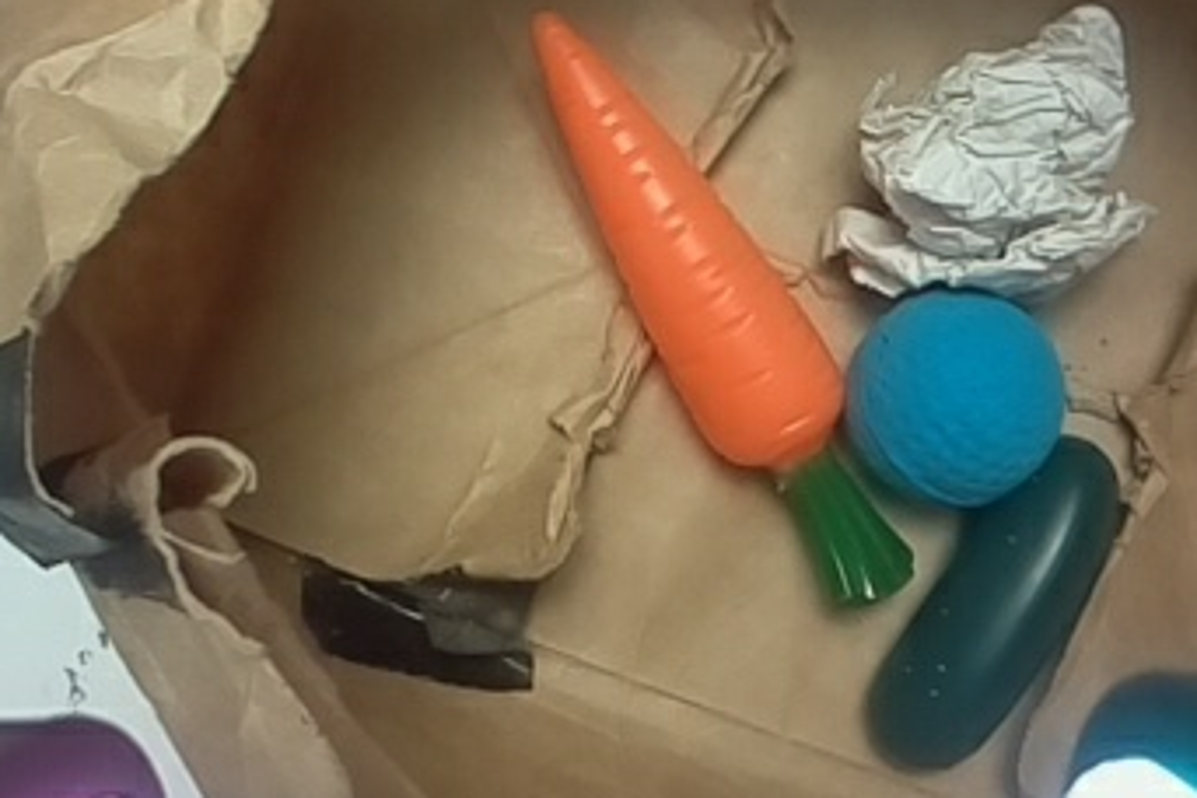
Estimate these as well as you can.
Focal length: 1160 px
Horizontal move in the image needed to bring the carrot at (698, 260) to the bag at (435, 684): left.
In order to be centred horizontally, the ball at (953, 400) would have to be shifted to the left.
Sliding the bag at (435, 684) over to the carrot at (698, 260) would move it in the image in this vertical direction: up.
